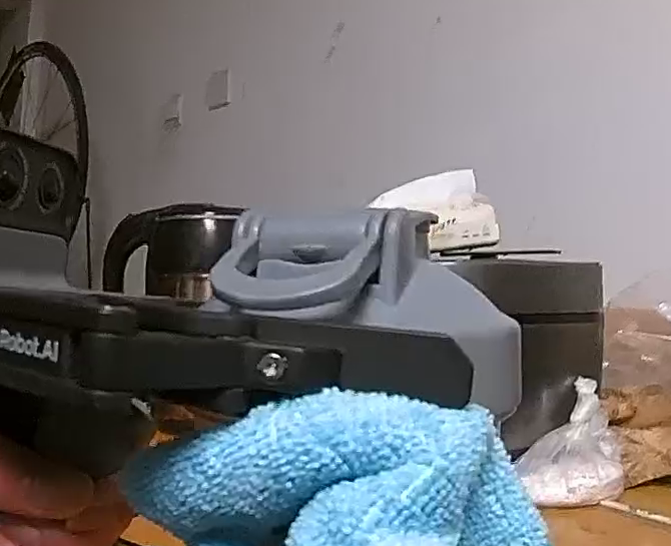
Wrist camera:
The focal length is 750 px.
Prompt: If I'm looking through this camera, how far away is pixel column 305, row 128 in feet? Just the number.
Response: 5

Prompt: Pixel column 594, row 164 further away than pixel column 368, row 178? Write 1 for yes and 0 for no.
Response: 0

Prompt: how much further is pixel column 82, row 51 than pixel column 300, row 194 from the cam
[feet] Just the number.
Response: 3

